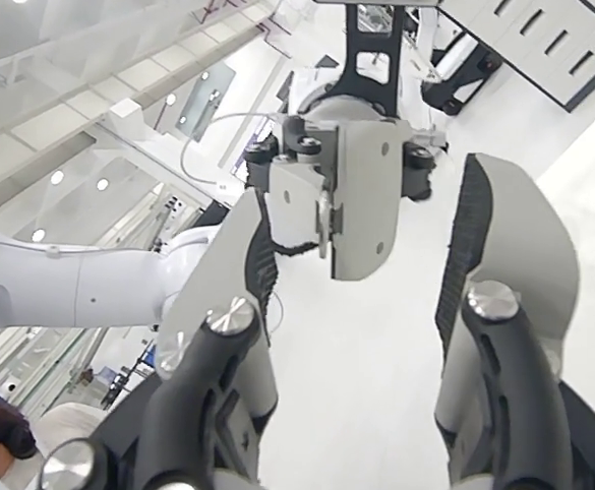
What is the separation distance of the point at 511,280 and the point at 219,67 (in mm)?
5803

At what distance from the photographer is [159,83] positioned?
17.628 ft

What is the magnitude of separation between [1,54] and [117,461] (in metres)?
4.823

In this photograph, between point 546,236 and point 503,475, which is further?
point 546,236

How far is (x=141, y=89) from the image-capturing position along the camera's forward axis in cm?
524.6

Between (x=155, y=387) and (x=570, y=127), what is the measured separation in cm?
218.1

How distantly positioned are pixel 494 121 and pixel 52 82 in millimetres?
4124

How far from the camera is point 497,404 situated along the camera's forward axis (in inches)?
2.90

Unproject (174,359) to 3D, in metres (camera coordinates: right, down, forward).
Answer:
(-0.020, 0.019, 0.087)

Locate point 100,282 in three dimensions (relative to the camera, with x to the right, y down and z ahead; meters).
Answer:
(-0.208, 0.037, 0.545)

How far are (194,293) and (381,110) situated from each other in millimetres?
208

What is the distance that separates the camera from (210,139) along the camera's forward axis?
540.2 centimetres

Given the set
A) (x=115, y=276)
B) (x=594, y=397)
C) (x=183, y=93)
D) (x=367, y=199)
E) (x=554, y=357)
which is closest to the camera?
(x=554, y=357)

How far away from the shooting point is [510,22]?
1783mm

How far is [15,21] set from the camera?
151.68 inches

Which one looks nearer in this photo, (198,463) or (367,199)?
(198,463)

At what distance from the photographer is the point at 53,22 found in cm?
417.7

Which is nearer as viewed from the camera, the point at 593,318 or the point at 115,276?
the point at 593,318

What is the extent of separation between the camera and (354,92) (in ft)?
0.907

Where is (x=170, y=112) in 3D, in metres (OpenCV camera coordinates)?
(-1.413, -1.542, 5.577)

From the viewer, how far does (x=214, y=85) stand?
5.455 meters

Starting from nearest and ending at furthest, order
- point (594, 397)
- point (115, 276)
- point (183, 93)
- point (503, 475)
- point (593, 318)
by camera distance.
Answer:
point (503, 475)
point (594, 397)
point (593, 318)
point (115, 276)
point (183, 93)

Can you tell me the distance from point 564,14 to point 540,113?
1.839 ft
